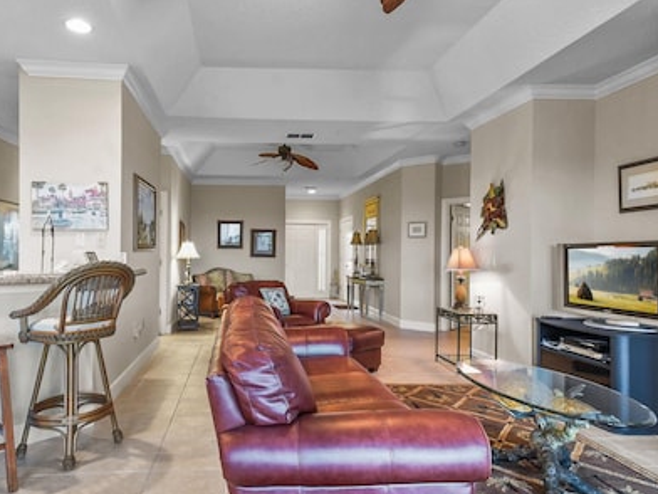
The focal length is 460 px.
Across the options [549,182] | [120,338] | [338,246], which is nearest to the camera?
[120,338]

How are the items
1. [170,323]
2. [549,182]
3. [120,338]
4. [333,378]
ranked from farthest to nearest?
1. [170,323]
2. [549,182]
3. [120,338]
4. [333,378]

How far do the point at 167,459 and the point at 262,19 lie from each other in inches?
127

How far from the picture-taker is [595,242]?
411 centimetres

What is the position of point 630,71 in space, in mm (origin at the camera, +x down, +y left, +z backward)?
(-1361, -2279, -3951)

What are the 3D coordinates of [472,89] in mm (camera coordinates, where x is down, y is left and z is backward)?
(-1450, -1277, -4473)

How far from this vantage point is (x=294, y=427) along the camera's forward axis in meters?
1.48

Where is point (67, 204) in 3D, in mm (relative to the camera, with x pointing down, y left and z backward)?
(-328, 1996, -3214)

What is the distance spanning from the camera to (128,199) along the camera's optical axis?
11.8 ft

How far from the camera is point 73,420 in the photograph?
7.34 ft

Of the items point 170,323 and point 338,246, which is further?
point 338,246

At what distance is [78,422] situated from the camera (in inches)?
88.6

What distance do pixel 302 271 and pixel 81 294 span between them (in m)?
9.16

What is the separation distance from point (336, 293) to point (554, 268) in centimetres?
724

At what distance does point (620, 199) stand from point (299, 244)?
794 cm

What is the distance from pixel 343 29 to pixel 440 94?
150 cm

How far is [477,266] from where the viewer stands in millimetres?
4999

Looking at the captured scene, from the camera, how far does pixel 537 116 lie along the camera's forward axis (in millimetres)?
4272

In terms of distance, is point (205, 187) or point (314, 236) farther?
point (314, 236)

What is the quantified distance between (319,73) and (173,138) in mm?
2038

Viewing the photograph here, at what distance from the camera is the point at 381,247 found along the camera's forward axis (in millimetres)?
8210

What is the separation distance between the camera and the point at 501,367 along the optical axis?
297 centimetres
